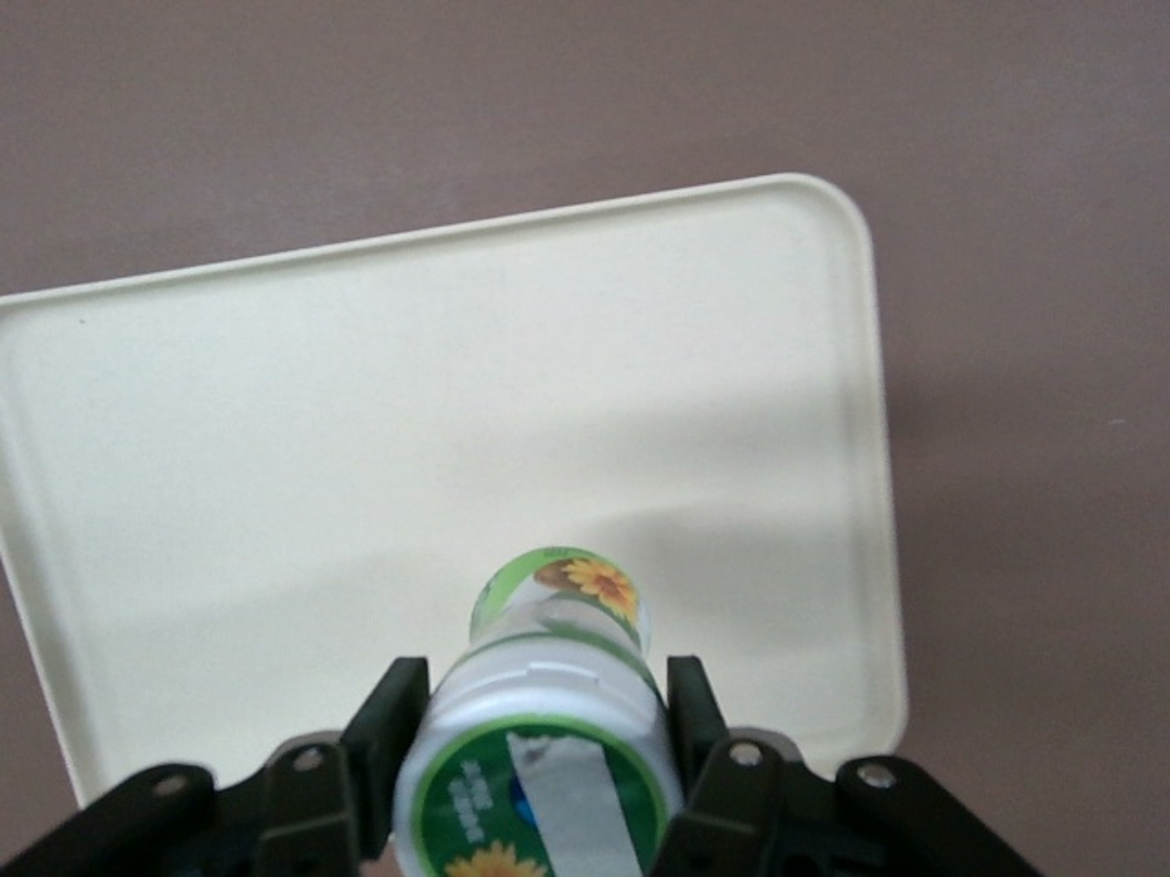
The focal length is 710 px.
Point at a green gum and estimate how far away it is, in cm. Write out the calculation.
Position in the image: (547, 733)
Opposite edges: (426, 711), (664, 711)
Size in pixels = 664 − 426 = 238 px
True size ≈ 4.3 cm
Distance from the camera = focal length × true size / size in pixels = 710 × 4.3 / 238 = 12.8 cm
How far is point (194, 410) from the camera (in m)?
0.301
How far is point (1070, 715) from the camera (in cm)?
32.9
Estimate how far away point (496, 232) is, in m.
0.289
